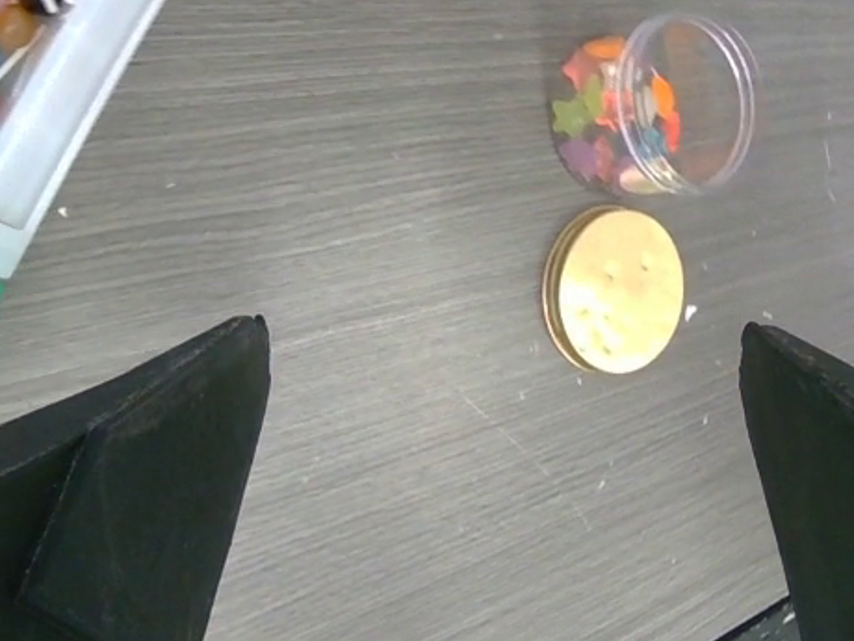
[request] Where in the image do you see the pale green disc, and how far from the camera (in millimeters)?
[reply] not in frame
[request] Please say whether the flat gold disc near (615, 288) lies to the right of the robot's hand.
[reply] yes
